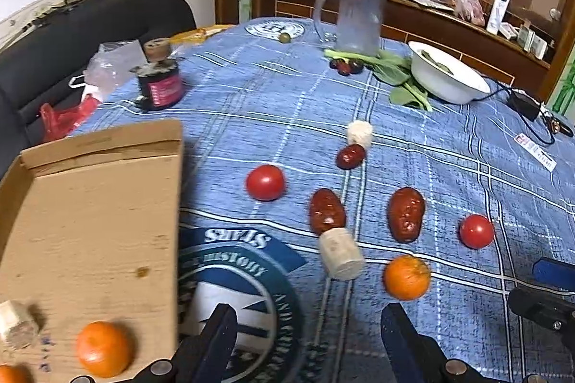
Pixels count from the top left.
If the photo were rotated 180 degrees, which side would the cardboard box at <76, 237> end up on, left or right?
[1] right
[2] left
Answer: [1]
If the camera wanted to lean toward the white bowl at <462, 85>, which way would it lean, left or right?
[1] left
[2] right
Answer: [2]
